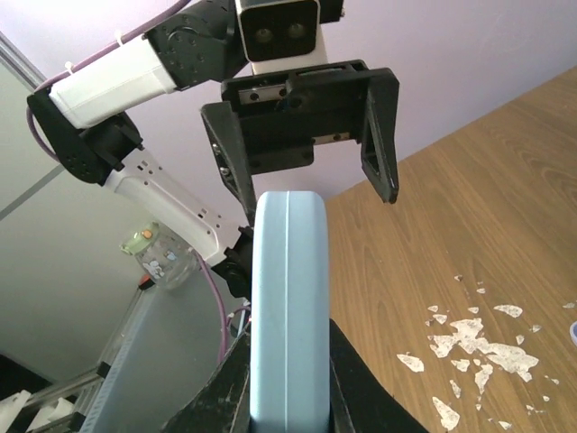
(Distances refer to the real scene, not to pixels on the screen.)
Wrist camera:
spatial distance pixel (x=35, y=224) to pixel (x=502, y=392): 1099 millimeters.
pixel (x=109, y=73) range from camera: 360 millimeters.
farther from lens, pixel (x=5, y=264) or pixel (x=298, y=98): Pixel (x=5, y=264).
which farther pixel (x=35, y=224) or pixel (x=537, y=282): Pixel (x=35, y=224).
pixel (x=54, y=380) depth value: 1304 millimeters.
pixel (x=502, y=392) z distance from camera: 324 millimeters.
